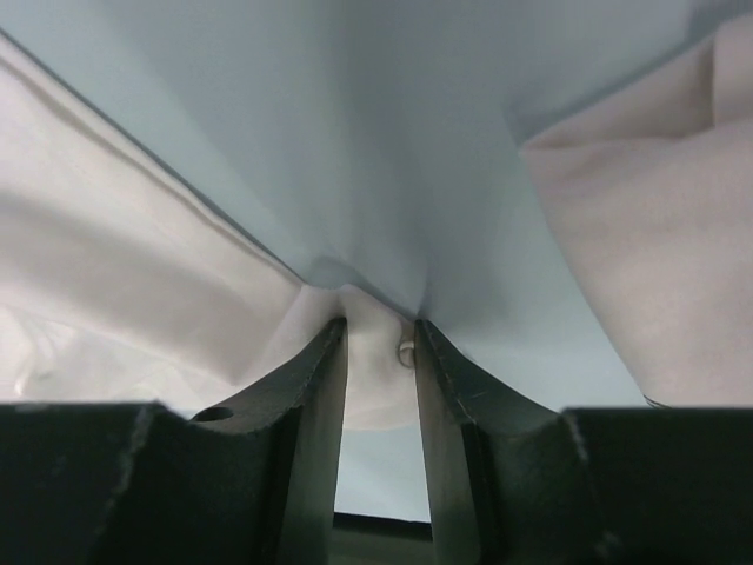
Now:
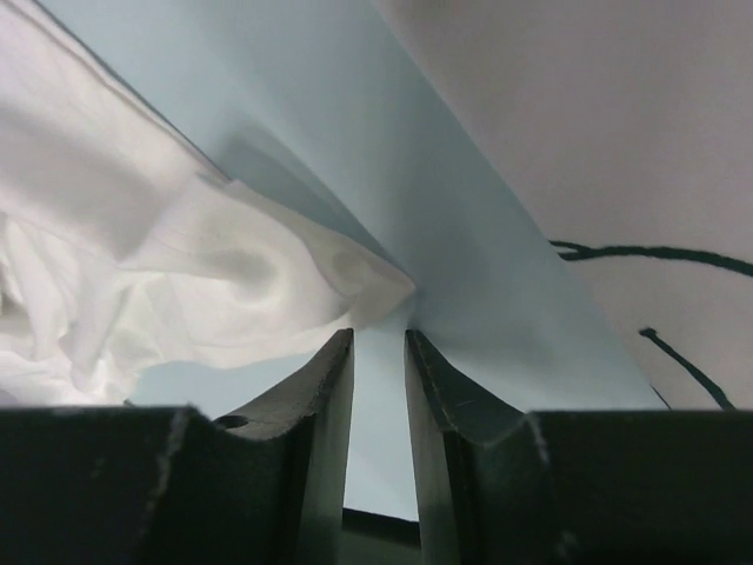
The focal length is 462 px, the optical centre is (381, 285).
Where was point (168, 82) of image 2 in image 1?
[279, 223]
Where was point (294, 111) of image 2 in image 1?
[416, 266]
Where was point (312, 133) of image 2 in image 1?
[428, 282]
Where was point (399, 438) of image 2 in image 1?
[418, 474]
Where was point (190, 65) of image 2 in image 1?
[313, 218]
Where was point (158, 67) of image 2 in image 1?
[271, 211]
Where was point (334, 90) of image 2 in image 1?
[465, 262]
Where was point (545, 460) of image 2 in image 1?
on the gripper
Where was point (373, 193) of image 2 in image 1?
[471, 325]
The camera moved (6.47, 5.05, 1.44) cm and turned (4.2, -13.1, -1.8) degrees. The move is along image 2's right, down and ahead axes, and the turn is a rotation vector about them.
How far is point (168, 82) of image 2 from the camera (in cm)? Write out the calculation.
In image 1: (279, 223)
Lens distortion: small
With the camera's turn undone = (279, 223) rotated by (-4.2, 13.1, 1.8) degrees = (388, 257)
Shift in x = 388 - 168 = 220 px
Pixels from centre = 388 - 381 = 7 px
Depth = (focal length * move right - pixels from centre * move ahead) / shift = (462 * 6.47 - 7 * 1.44) / 220 = (2989.14 - 10.08) / 220 = 2979.06 / 220 = 13.5 cm
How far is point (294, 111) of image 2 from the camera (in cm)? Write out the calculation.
In image 1: (416, 266)
Lens distortion: small
With the camera's turn undone = (416, 266) rotated by (-4.2, 13.1, 1.8) degrees = (526, 303)
Shift in x = 526 - 294 = 232 px
Pixels from centre = 526 - 381 = 145 px
Depth = (focal length * move right - pixels from centre * move ahead) / shift = (462 * 6.47 - 145 * 1.44) / 232 = (2989.14 - 208.8) / 232 = 2780.34 / 232 = 12.0 cm
